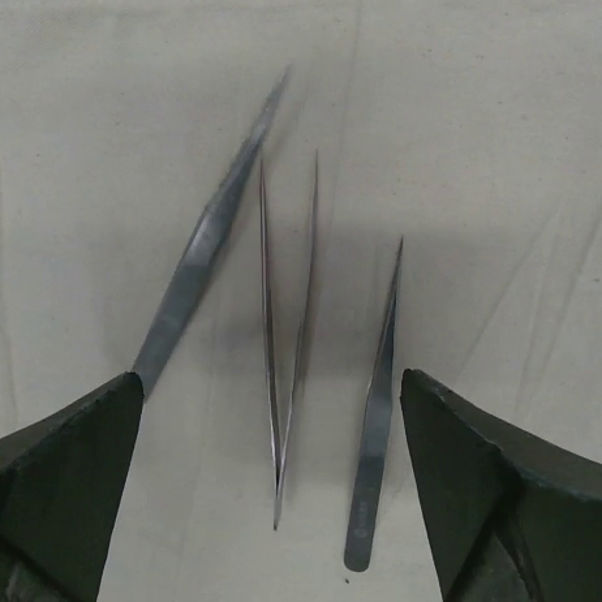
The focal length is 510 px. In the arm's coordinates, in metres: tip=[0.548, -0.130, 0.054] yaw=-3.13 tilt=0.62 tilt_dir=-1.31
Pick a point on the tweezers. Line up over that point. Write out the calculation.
Tweezers: pixel (379, 392)
Going straight down, the gripper lands at: (291, 342)
Offset right in the picture: about 0.031 m
Offset up in the picture: about -0.017 m
Picture right, in the arm's axes = (cos(yaw), sin(yaw)) = (cos(-3.13), sin(-3.13)) = (-1.000, -0.012)
Picture up, in the arm's axes = (-sin(yaw), cos(yaw)) = (0.012, -1.000)
Move = offset right * picture right + offset up * picture up = 0.031 * (-1.000, -0.012) + (-0.017) * (0.012, -1.000) = (-0.031, 0.017) m
Goal = tip + move = (0.548, -0.130) + (-0.031, 0.017) = (0.517, -0.113) m
Distance to move = sqrt((-0.031)^2 + 0.017^2) = 0.035 m
Lined up before moving (within 0.02 m)? 0.035 >= 0.02, so no
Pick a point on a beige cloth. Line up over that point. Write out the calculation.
Beige cloth: pixel (514, 123)
Going straight down, the gripper lands at: (291, 342)
Offset right in the picture: about 0.067 m
Offset up in the picture: about 0.072 m
Picture right, in the arm's axes = (cos(yaw), sin(yaw)) = (cos(-3.13), sin(-3.13)) = (-1.000, -0.012)
Picture up, in the arm's axes = (-sin(yaw), cos(yaw)) = (0.012, -1.000)
Move = offset right * picture right + offset up * picture up = 0.067 * (-1.000, -0.012) + 0.072 * (0.012, -1.000) = (-0.066, -0.073) m
Goal = tip + move = (0.548, -0.130) + (-0.066, -0.073) = (0.482, -0.203) m
Distance to move = sqrt((-0.066)^2 + (-0.073)^2) = 0.098 m
Lined up before moving (within 0.02 m)? 0.098 >= 0.02, so no
